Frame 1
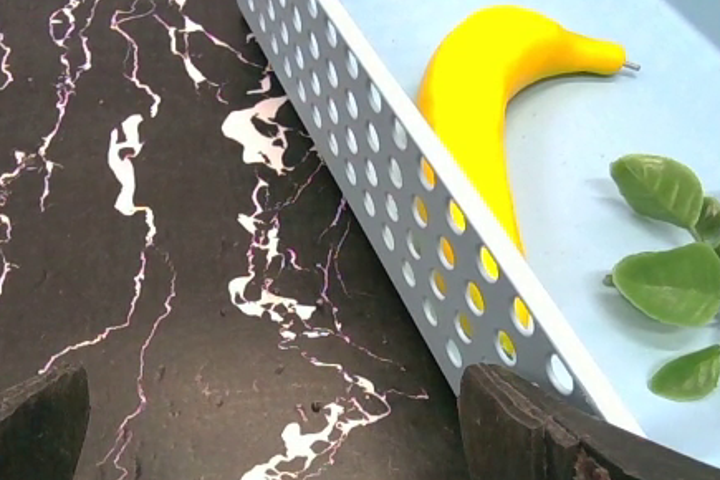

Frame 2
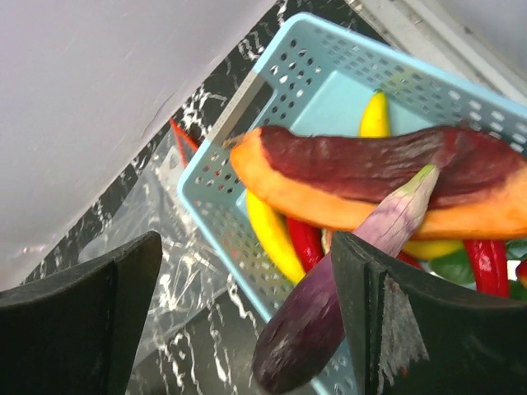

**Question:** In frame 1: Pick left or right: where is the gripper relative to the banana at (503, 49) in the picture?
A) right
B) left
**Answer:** B)

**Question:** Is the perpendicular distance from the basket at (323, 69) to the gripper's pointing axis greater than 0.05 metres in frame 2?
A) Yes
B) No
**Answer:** A)

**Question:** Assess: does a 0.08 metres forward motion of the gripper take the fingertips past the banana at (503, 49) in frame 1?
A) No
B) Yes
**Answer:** A)

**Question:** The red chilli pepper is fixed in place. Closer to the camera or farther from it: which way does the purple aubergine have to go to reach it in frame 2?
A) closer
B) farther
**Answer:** B)

